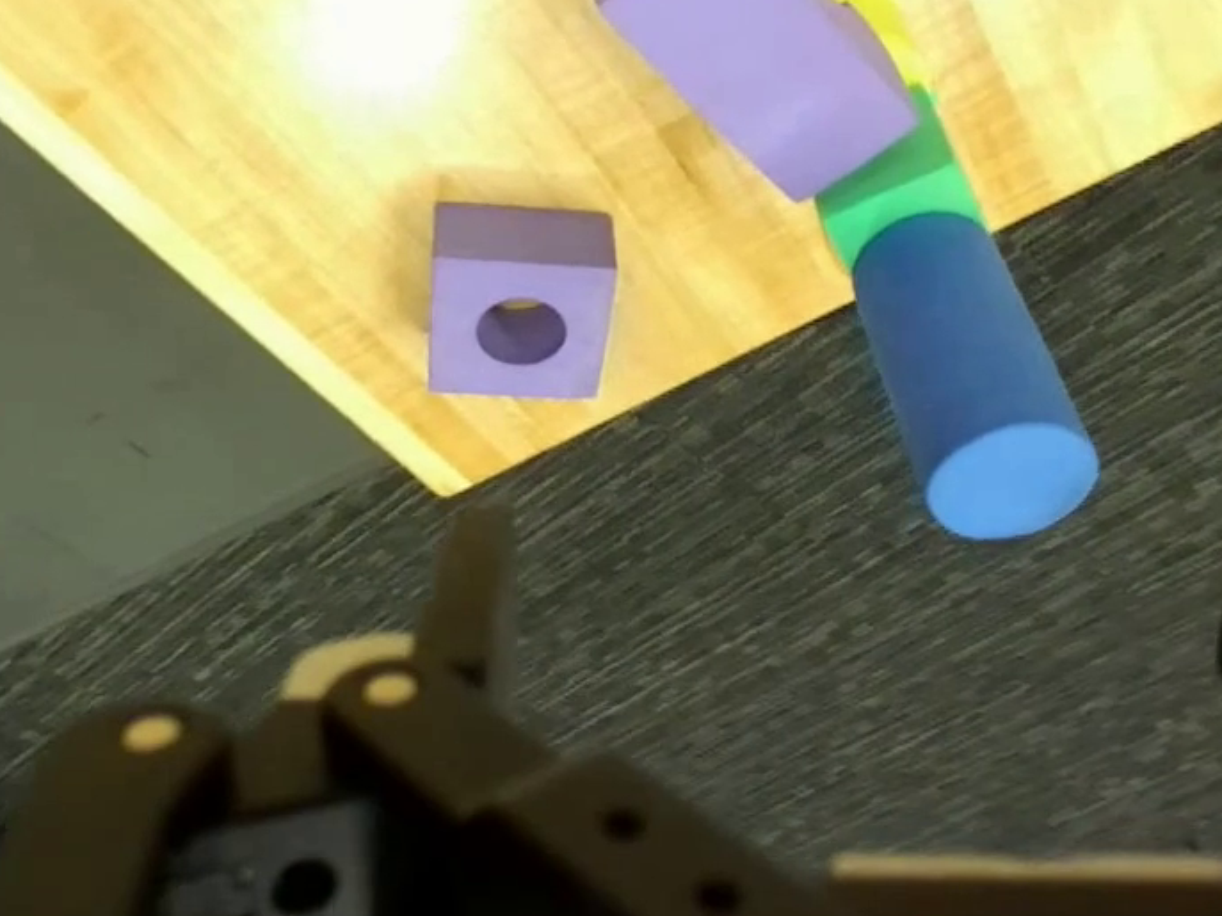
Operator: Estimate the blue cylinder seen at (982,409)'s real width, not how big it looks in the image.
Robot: Approx. 3.8 cm.
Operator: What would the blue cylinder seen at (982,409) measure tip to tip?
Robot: Approx. 8.4 cm.
